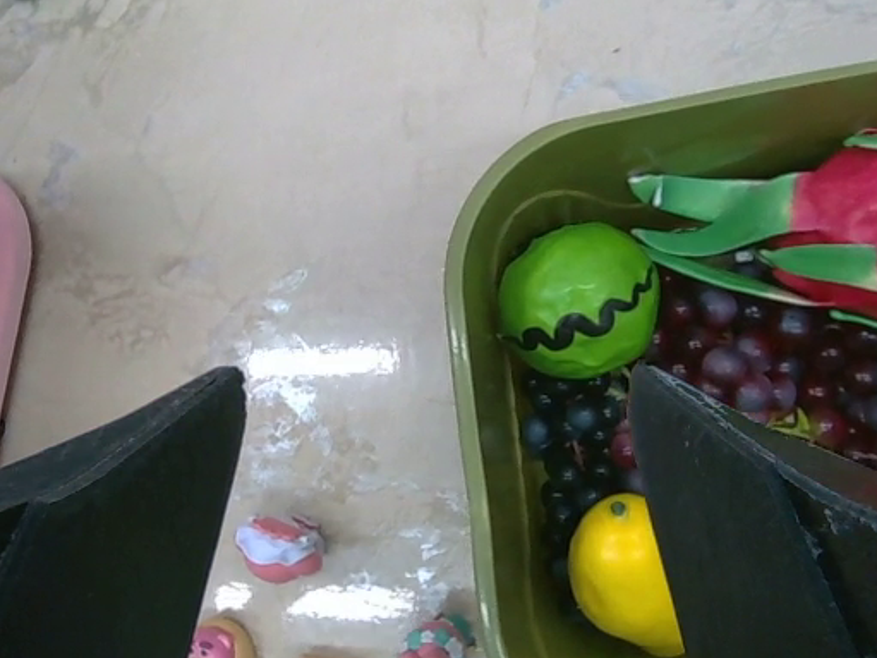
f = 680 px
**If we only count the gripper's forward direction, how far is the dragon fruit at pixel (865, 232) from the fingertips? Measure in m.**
0.12 m ahead.

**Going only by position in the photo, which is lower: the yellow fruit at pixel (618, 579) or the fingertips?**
In the photo, the yellow fruit at pixel (618, 579) appears lower than the fingertips.

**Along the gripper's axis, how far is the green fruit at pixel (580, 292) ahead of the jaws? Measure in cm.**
12 cm from the fingertips.

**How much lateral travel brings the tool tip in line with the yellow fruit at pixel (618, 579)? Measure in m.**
I'd say 0.08 m to the right.

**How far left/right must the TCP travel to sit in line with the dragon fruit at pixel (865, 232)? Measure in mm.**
Probably 182 mm to the right.

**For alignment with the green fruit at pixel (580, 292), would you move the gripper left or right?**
Right for the green fruit at pixel (580, 292).

